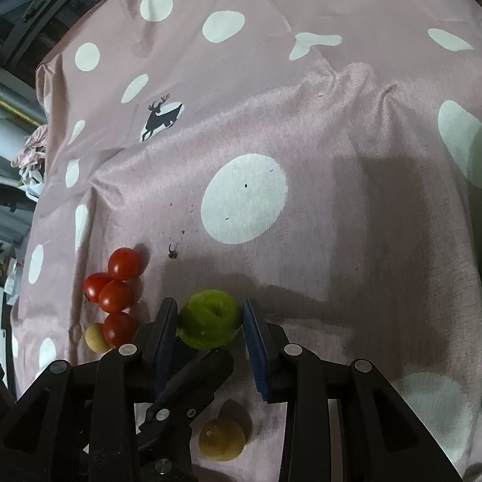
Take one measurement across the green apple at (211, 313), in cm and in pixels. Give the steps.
Real span ≈ 3.0 cm
Opposite edges: (204, 350), (216, 289)
Span in pixels = √((216 − 204)² + (350 − 289)²) = 62 px
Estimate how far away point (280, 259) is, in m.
0.133
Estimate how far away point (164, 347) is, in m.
0.082
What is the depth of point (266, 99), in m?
0.142
